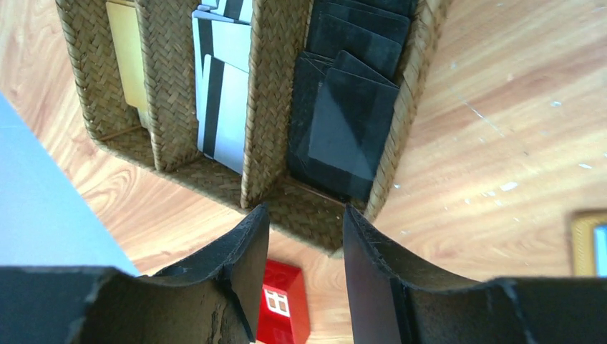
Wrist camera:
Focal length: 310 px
### In terms of distance to the camera, which is greater: the surface at [257, 64] or the surface at [184, 88]?
The surface at [184, 88].

### In terms of distance to the camera, which is greater: the surface at [329, 269] or the surface at [443, 45]?
The surface at [329, 269].

### In terms of distance to the camera, which is greater: the surface at [102, 41] or the surface at [565, 77]?
The surface at [102, 41].

### Find the distance between the surface at [212, 220] and the camera. Measure in mm.
~346 mm.

### How far are the surface at [102, 41] and the surface at [443, 45] from each other, in mm?
~263 mm.

